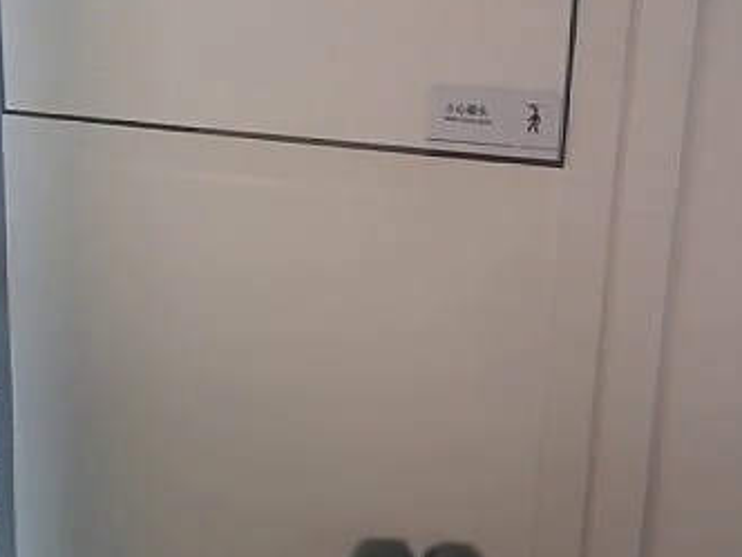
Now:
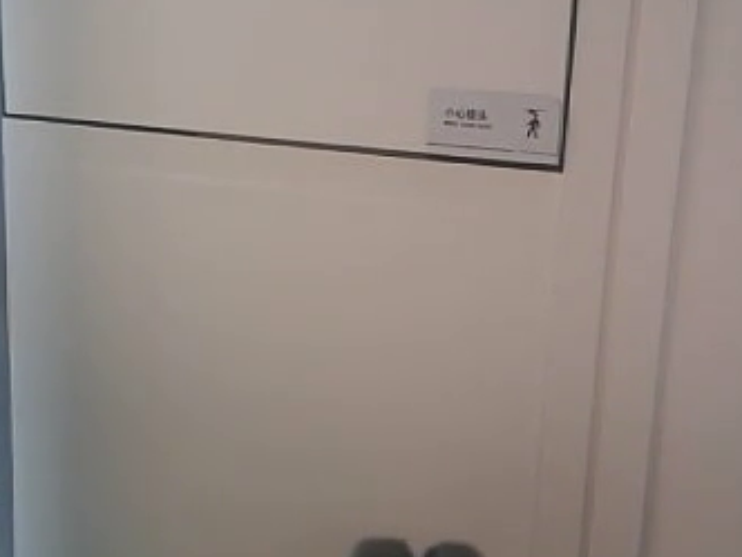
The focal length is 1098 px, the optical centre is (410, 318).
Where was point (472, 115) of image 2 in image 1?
[473, 110]
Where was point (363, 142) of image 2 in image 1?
[363, 138]
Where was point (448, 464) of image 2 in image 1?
[449, 461]
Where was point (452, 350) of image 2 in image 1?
[453, 347]
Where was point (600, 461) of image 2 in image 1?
[601, 458]
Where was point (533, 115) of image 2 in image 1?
[533, 110]
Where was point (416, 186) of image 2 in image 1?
[417, 183]
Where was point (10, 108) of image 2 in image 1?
[10, 105]
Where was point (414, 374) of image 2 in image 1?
[415, 371]
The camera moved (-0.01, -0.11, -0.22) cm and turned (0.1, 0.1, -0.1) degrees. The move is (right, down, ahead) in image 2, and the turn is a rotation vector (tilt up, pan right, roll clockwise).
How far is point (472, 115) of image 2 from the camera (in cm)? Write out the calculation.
In image 1: (473, 110)
Lens distortion: small
Corrected for the turn = (473, 110) rotated by (-0.1, -0.1, 0.1) degrees = (471, 112)
Shift in y = 112 - 115 = -3 px, too small to triangulate
Estimated depth ≈ 119.4 cm
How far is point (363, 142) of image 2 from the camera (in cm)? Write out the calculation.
In image 1: (363, 138)
Lens distortion: small
Corrected for the turn = (363, 138) rotated by (-0.1, -0.1, 0.1) degrees = (361, 140)
Shift in x = 361 - 363 = -2 px, too small to triangulate
Estimated depth ≈ 126.0 cm
